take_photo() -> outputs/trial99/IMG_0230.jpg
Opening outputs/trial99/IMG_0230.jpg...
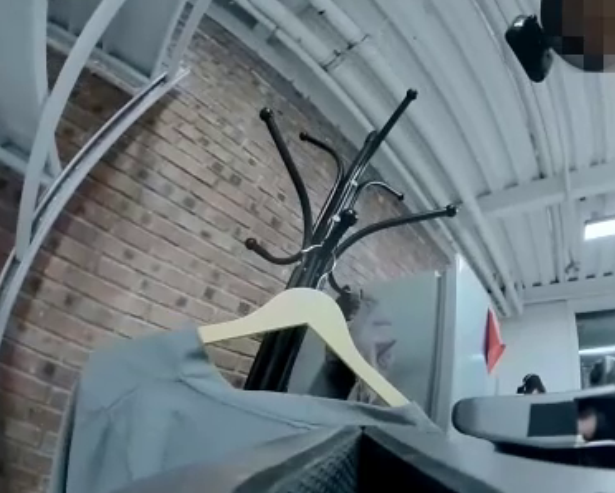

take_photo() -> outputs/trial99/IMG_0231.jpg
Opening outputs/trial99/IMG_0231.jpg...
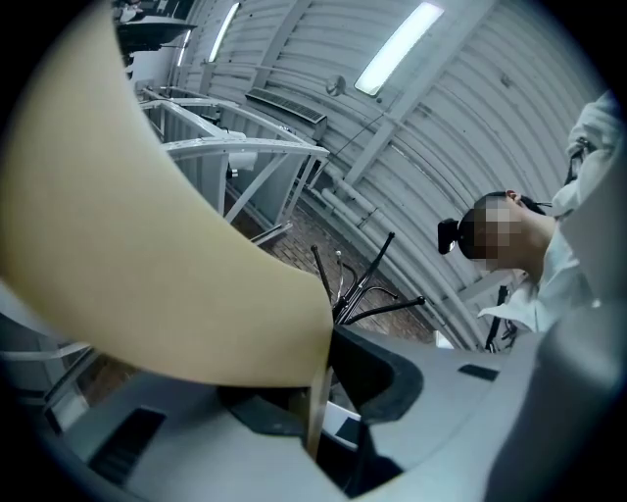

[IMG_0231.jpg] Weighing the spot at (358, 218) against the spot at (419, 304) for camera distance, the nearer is the spot at (419, 304).
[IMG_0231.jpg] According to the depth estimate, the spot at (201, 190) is 0.52 m from the camera.
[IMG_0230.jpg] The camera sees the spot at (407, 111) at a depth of 1.22 m.
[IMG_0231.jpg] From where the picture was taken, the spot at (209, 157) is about 0.38 m away.
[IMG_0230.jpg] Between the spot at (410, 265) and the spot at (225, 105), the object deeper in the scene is the spot at (410, 265).
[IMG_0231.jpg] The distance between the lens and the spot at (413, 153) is 1.11 m.
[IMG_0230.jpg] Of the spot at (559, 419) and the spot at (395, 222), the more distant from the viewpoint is the spot at (395, 222).
